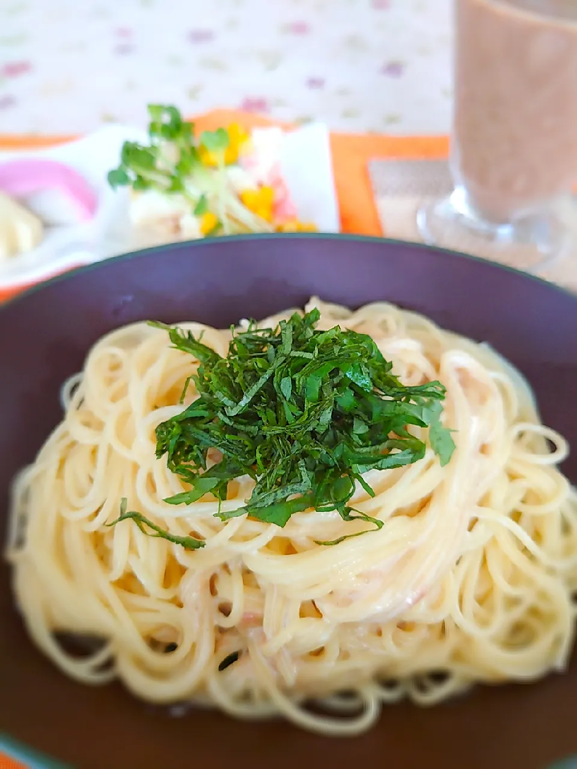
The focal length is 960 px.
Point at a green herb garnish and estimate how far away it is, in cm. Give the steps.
Position in the image: (294, 422)
Endpoints: (156, 436), (440, 406)
Size in pixels = sqrt((440 - 156)^2 + (436 - 406)^2) = 286 px
Actual size ≈ 8.0 cm
Depth = focal length * actual size / size in pixels = 960 * 8.0 / 286 = 26.9 cm
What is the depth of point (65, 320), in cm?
30.3
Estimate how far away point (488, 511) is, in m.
0.284
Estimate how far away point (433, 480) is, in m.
0.284
